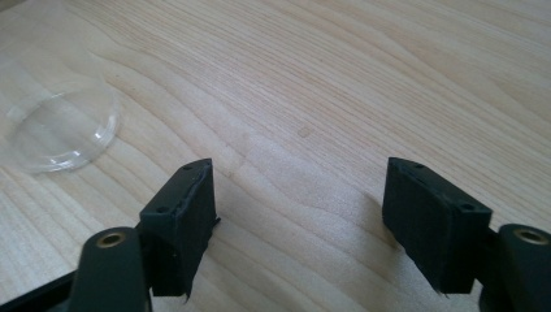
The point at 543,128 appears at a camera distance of 13 cm.
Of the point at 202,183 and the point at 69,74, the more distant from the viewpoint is the point at 69,74.
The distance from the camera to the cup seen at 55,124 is 13 cm.
